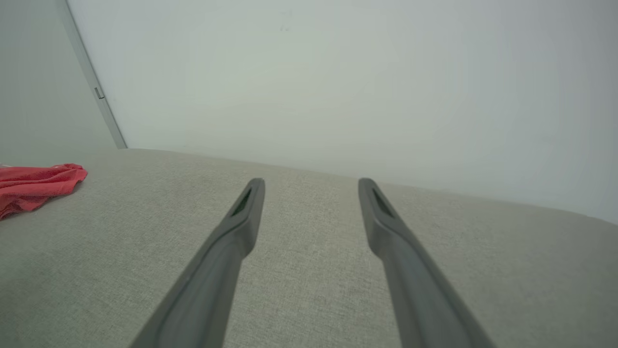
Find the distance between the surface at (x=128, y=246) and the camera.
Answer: Approx. 28.8 cm.
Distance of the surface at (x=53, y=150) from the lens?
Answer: Approx. 64.8 cm.
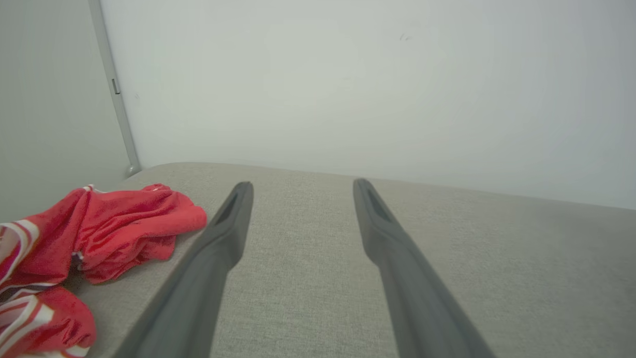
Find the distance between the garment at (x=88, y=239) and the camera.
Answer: Approx. 21.8 cm.
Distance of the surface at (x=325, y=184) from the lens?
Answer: Approx. 43.8 cm.
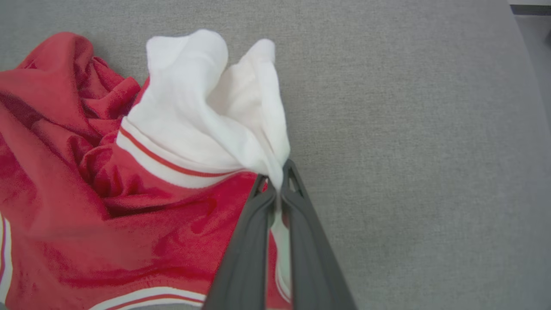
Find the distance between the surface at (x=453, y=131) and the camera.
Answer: Approx. 18.9 cm.
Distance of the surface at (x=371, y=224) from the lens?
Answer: Approx. 17.8 cm.
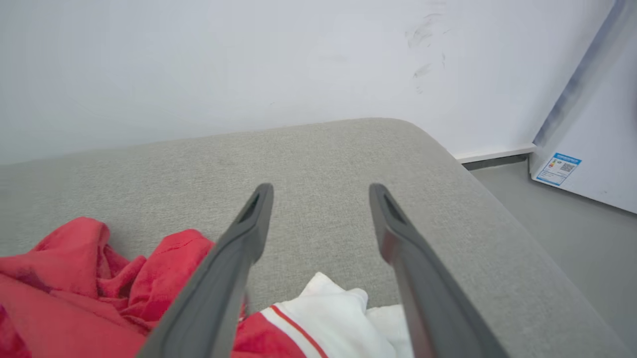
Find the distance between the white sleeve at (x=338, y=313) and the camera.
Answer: Approx. 17.7 cm.
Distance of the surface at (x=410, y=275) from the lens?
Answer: Approx. 6.9 cm.
